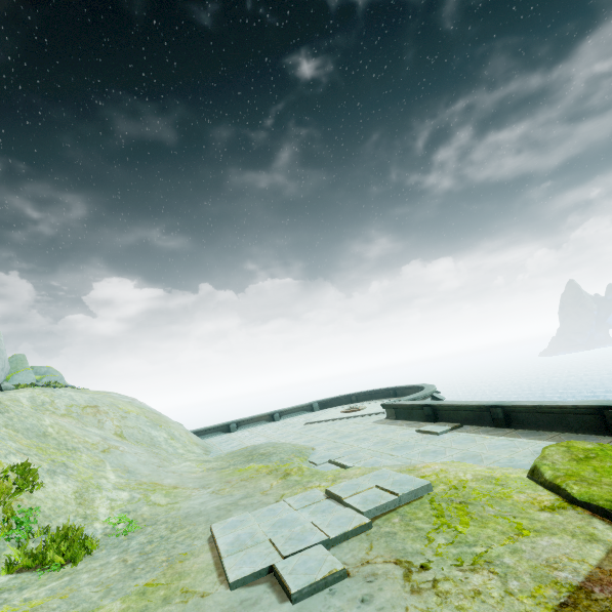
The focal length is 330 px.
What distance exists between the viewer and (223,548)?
5566 millimetres

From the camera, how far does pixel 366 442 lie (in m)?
14.2

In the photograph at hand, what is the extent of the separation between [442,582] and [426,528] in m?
1.30

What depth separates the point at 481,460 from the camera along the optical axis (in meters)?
9.36

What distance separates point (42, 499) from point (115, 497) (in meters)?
1.63

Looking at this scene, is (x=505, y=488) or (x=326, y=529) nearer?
(x=326, y=529)

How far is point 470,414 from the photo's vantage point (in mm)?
13666

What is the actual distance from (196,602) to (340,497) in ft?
9.87

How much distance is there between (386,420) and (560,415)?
904cm

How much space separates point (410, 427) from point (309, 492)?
932 centimetres

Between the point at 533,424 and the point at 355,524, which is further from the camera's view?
the point at 533,424

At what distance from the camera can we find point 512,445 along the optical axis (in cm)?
1014

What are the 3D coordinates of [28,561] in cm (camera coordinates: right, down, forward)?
(-508, 470, 601)

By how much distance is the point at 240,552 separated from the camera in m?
5.39

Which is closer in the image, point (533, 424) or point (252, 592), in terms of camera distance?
point (252, 592)

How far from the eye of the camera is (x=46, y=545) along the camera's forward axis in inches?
256

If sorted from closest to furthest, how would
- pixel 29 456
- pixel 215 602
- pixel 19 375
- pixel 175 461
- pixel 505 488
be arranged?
pixel 215 602 < pixel 505 488 < pixel 29 456 < pixel 175 461 < pixel 19 375

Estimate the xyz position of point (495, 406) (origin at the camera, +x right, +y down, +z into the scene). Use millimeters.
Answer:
(7174, 3853, 12384)

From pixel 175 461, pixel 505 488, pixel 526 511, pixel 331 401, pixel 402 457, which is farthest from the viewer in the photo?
pixel 331 401

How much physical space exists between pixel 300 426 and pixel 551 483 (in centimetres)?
1793

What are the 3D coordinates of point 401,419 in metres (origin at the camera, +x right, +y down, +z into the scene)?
(5.14, 6.20, 17.63)

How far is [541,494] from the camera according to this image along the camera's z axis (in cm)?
552

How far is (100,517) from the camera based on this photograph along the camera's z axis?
310 inches
